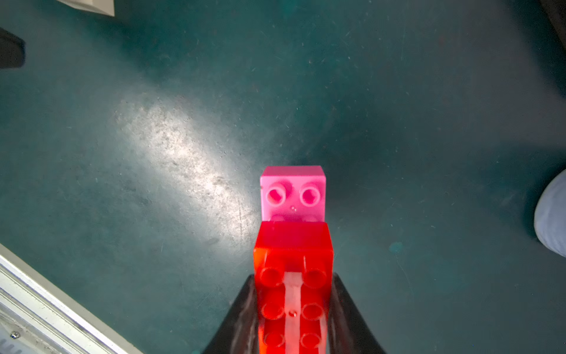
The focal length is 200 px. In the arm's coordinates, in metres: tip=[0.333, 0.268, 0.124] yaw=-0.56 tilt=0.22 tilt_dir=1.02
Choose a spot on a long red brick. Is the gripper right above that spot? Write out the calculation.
Long red brick: at (292, 246)
Spot straight below the gripper: (288, 287)
Offset right in the picture ≈ 0.002 m
Offset up in the picture ≈ 0.026 m
Picture right, in the arm's axes = (cos(yaw), sin(yaw)) = (cos(-0.56), sin(-0.56)) = (0.847, -0.531)
Picture up, in the arm's axes = (-sin(yaw), cos(yaw)) = (0.531, 0.847)
Move = offset right × picture right + offset up × picture up = 0.002 × (0.847, -0.531) + 0.026 × (0.531, 0.847) = (0.015, 0.021) m
Goal = tip + move = (0.333, 0.268) + (0.015, 0.021) = (0.348, 0.289) m
Length of the move = √(0.015² + 0.021²) = 0.026 m
Lined up (within 0.02 m)? 0.026 ≥ 0.02, so no
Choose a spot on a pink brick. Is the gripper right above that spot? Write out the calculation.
Pink brick: at (292, 191)
Spot straight below the gripper: (288, 287)
Offset right in the picture ≈ 0.002 m
Offset up in the picture ≈ 0.040 m
Picture right, in the arm's axes = (cos(yaw), sin(yaw)) = (cos(-0.56), sin(-0.56)) = (0.847, -0.531)
Picture up, in the arm's axes = (-sin(yaw), cos(yaw)) = (0.531, 0.847)
Move = offset right × picture right + offset up × picture up = 0.002 × (0.847, -0.531) + 0.040 × (0.531, 0.847) = (0.023, 0.033) m
Goal = tip + move = (0.333, 0.268) + (0.023, 0.033) = (0.356, 0.301) m
Length of the move = √(0.023² + 0.033²) = 0.040 m
Lined up (within 0.02 m)? 0.040 ≥ 0.02, so no
